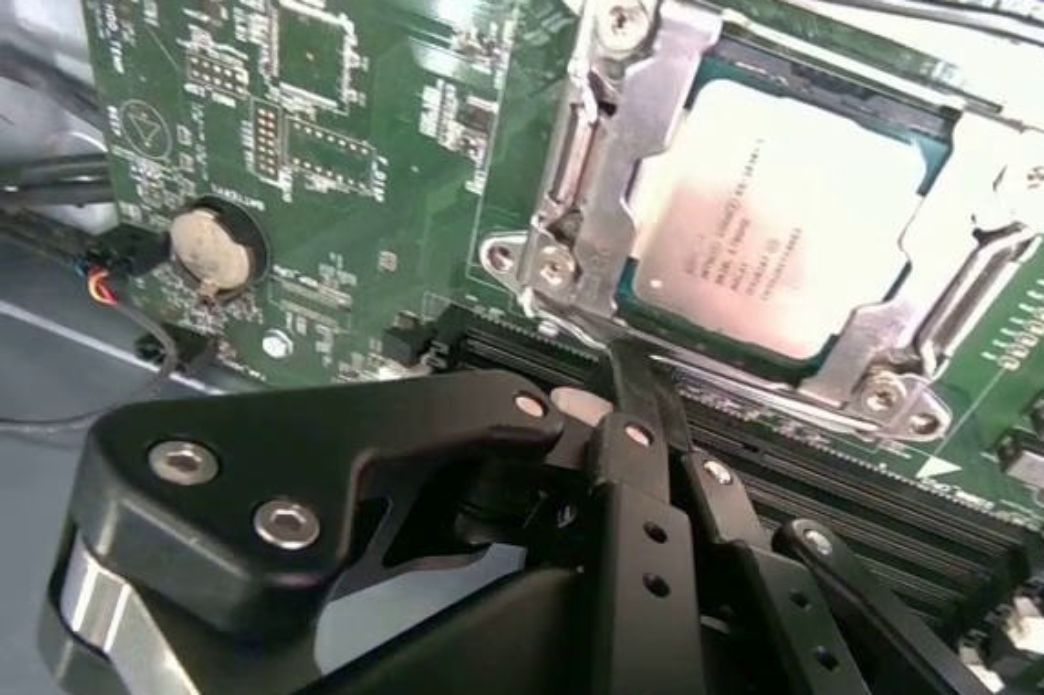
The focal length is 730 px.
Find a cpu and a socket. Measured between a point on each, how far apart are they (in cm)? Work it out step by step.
Cpu: at (776, 227), depth: about 12.7 cm
Socket: at (603, 265), depth: about 14.1 cm
Difference across the image: about 3.0 cm
Depth difference = 14.1 - 12.7 = 1.4 cm
Distance = sqrt(difference across the image^2 + depth difference^2) = sqrt(3.0^2 + 1.4^2) = 3.3 cm
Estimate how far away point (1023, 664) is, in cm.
16.0
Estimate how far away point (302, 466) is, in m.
0.08
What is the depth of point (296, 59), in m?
0.14
